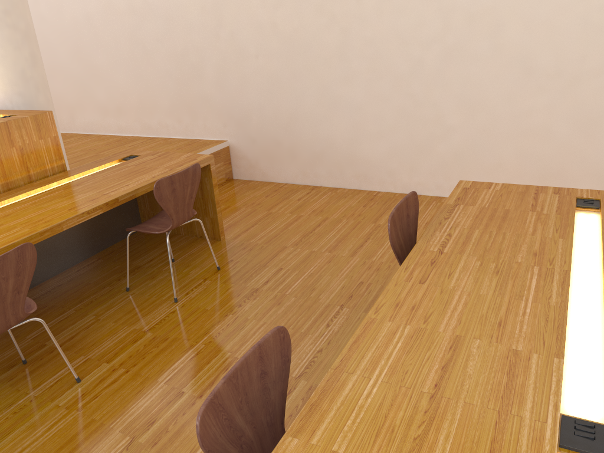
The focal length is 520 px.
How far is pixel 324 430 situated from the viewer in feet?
3.68

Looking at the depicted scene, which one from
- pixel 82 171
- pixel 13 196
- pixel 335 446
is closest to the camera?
pixel 335 446

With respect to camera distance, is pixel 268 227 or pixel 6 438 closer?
pixel 6 438

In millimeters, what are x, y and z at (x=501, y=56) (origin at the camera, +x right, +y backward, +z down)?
(1368, -3595, -1169)

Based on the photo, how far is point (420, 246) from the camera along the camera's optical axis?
6.33ft

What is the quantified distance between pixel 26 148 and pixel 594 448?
3.17 metres

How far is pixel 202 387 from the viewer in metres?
2.21

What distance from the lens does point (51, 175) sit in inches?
129

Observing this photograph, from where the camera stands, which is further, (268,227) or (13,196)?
(268,227)

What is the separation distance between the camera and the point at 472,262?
5.85 feet

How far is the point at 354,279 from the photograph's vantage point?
9.81 ft

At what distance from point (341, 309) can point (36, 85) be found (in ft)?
8.57

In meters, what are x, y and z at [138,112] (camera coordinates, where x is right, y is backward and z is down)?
(-1.65, -5.28, -1.15)

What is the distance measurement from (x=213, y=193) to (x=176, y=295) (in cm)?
84

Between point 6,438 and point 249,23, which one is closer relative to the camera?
point 6,438

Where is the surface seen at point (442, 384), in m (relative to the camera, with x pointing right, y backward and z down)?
(0.33, -1.23, 0.37)

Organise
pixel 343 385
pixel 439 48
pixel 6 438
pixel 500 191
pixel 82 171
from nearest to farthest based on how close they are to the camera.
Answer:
pixel 343 385 → pixel 6 438 → pixel 500 191 → pixel 82 171 → pixel 439 48

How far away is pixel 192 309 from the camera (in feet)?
9.24

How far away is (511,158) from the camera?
381 cm

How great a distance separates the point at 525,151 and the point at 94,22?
414cm

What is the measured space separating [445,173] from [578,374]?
2.96m

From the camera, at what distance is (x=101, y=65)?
5.27 meters

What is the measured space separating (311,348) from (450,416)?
1.32 m
